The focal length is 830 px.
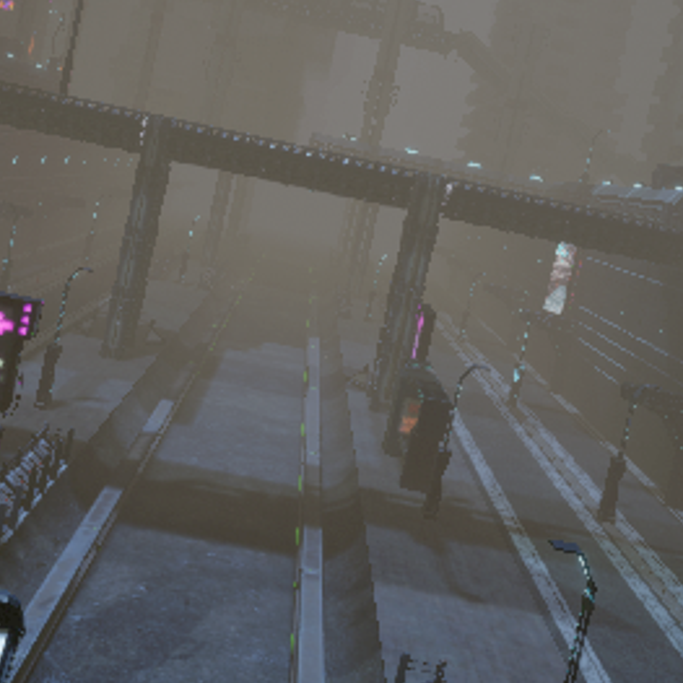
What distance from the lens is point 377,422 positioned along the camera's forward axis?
40.8 meters

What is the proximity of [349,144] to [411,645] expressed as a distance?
56.1 metres

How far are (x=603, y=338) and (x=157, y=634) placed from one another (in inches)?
1357

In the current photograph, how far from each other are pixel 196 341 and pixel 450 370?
656 inches

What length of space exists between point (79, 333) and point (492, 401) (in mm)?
23622

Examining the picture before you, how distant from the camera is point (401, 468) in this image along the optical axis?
35.2 m

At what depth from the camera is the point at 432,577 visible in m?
26.6

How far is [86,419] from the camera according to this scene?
3285 cm

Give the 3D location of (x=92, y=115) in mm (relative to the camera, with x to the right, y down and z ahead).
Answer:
(-11828, -10838, 38087)

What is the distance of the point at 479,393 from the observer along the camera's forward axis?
51.0 meters

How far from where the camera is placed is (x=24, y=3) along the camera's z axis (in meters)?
62.1

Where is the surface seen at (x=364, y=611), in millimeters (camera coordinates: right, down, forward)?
(643, 7205, 24623)

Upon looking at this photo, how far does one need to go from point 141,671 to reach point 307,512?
971 centimetres

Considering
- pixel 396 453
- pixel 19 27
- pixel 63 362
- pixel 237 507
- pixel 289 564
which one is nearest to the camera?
pixel 289 564

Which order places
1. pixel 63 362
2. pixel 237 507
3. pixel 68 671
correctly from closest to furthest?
pixel 68 671, pixel 237 507, pixel 63 362

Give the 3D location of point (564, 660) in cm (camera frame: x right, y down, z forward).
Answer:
(589, 814, 2370)

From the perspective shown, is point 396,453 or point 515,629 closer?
point 515,629

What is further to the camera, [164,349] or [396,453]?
[164,349]

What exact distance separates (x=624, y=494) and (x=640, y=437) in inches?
238

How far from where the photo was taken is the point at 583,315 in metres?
53.6

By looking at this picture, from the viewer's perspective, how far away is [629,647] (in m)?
25.2

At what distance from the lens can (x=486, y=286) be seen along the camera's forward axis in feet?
216
